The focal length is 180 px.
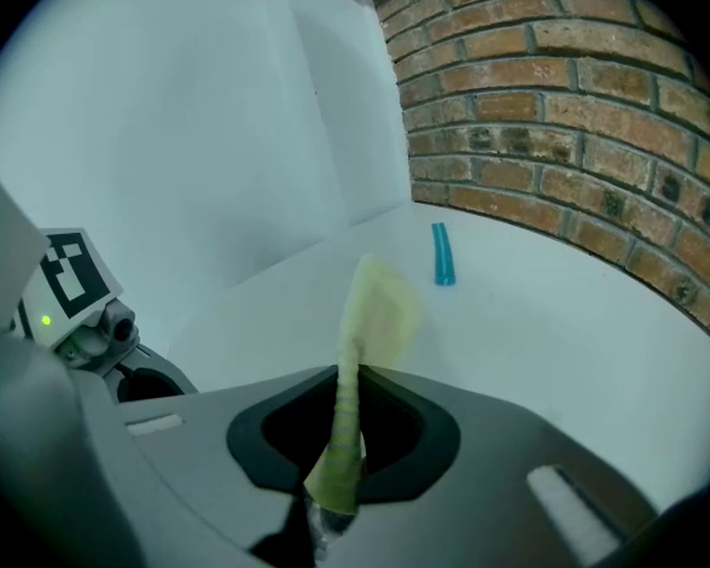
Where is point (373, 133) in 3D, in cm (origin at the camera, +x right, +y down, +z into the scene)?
(4.3, -33.1, 32.6)

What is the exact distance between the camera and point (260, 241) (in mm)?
331

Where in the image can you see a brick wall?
(546,94)

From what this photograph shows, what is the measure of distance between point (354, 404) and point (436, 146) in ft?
1.502

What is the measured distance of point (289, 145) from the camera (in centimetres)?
27.2

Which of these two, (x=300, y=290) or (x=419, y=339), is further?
(x=300, y=290)

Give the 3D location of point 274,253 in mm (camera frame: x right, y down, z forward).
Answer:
(-168, -63, 357)

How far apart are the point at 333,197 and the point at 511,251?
33.9 centimetres

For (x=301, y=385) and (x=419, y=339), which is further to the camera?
(x=419, y=339)

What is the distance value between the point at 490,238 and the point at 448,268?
0.409 ft

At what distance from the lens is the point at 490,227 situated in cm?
27.5

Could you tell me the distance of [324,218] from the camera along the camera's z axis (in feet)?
1.224

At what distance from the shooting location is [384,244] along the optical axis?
0.301 metres

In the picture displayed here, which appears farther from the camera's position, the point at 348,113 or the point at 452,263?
the point at 348,113

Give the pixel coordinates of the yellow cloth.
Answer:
(376, 311)

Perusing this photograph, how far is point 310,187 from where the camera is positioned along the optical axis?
329 millimetres

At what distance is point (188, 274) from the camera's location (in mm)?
284

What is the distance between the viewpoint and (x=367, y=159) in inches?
13.85

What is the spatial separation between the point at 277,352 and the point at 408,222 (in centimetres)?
32.5
